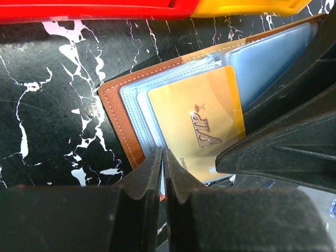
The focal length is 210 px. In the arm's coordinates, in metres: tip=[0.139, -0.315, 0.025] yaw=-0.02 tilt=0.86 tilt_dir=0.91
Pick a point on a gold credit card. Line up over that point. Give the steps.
Gold credit card: pixel (199, 126)
Spot straight below the gripper: (161, 152)
Offset right in the image ≈ 0.018 m
Offset up in the image ≈ 0.021 m
Image right, in the arm's axes = (cos(yaw), sin(yaw)) = (cos(-0.02), sin(-0.02)) = (1.000, -0.020)
Image up, in the arm's axes = (-sin(yaw), cos(yaw)) = (0.020, 1.000)
Move = offset right * image right + offset up * image up = 0.018 * (1.000, -0.020) + 0.021 * (0.020, 1.000) = (0.018, 0.021) m
Target = tip + move = (0.139, -0.315) + (0.018, 0.021) = (0.157, -0.294) m
Distance to move = sqrt(0.018^2 + 0.021^2) = 0.028 m
Lined up already (within 0.02 m)? 0.028 >= 0.02, so no
